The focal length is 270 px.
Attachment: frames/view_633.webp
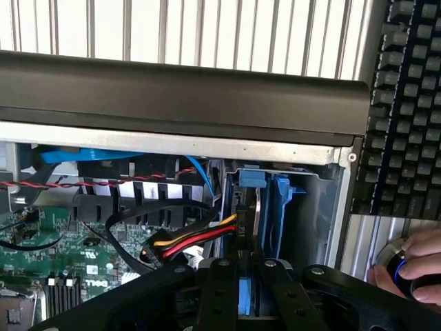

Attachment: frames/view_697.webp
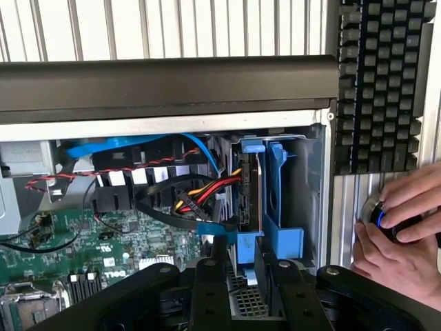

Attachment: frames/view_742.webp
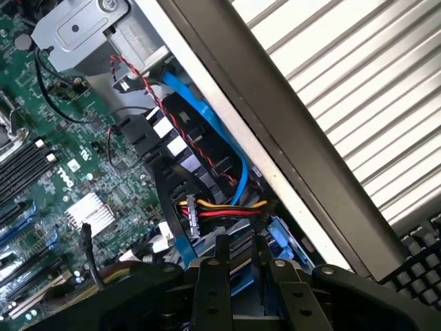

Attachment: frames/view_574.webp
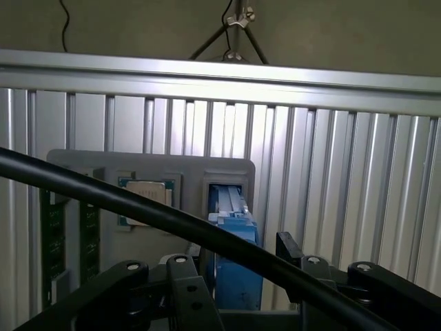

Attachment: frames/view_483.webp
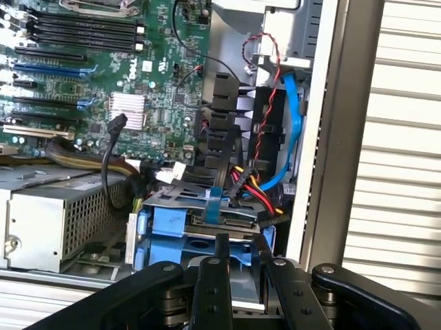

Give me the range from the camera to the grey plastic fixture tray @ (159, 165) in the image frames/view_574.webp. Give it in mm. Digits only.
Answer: 263
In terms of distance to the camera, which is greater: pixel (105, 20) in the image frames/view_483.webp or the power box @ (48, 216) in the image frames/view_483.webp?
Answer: pixel (105, 20) in the image frames/view_483.webp
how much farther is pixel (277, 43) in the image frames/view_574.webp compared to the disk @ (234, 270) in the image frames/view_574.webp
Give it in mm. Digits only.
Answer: 996
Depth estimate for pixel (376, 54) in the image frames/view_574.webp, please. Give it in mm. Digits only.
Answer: 1107
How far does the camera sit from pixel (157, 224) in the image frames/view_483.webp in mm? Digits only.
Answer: 228
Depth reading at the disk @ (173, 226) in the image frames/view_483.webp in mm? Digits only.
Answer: 228
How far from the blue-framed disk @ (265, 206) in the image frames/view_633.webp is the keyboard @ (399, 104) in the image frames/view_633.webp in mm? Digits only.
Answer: 201
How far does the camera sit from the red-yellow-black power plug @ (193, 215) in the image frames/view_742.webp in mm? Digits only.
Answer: 151
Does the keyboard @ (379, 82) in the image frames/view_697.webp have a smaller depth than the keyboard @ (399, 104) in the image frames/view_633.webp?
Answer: no
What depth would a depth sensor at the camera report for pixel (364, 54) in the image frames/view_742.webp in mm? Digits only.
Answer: 336
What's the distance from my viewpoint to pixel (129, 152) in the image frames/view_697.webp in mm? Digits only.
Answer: 246
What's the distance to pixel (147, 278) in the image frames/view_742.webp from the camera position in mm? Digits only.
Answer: 95
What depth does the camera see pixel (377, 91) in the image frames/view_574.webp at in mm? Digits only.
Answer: 264
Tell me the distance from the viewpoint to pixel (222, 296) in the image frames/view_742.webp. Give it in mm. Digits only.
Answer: 84
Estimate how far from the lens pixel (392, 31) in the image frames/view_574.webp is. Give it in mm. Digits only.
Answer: 1104
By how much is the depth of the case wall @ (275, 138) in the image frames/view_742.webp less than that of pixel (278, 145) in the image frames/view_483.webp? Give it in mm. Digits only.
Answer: 107
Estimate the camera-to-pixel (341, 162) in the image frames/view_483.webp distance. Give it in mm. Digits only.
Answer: 206
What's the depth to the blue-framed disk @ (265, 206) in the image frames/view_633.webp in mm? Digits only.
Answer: 214
